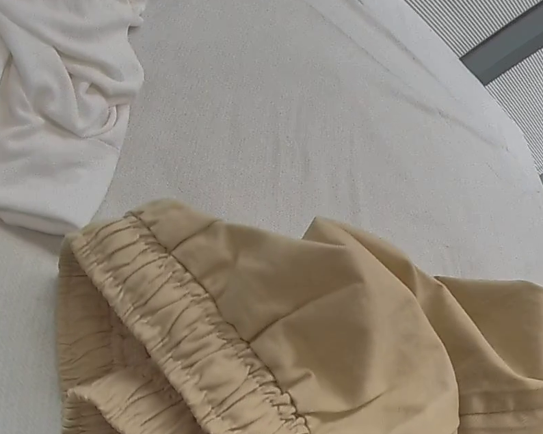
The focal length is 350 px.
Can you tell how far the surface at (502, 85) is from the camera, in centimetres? Around 121.7cm.
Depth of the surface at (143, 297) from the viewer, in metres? Around 0.129m.
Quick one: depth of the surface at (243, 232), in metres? Around 0.140m.
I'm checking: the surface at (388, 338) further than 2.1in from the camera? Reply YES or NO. YES.
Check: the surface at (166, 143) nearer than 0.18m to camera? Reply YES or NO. NO.
